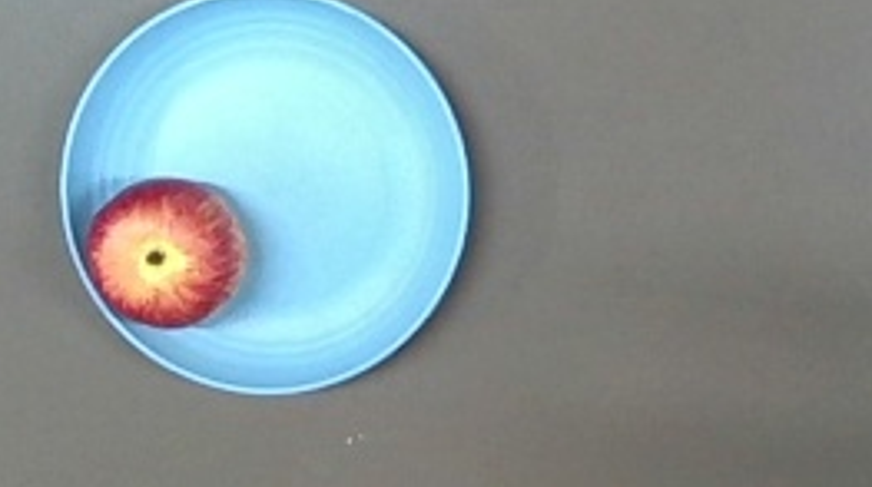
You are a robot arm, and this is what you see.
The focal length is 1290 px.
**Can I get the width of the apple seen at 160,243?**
7.2 cm

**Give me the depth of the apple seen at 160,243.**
58.7 cm

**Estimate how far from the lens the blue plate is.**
63.6 cm

